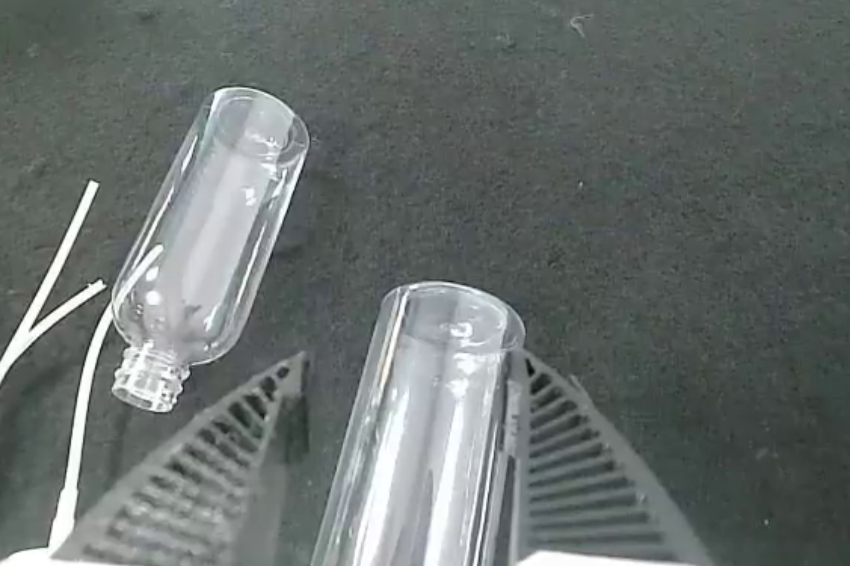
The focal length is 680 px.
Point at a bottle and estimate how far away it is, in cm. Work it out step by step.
Position in the image: (219, 209)
Opposite edges: (145, 223), (260, 278)
Span in the image = √((260 − 145)² + (278 − 223)²) = 127 px
Actual span ≈ 4.0 cm
Depth = focal length × actual span / span in the image = 680 × 4.0 / 127 = 21.4 cm
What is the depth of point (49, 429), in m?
0.212
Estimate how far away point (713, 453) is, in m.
0.180
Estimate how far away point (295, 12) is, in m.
0.304
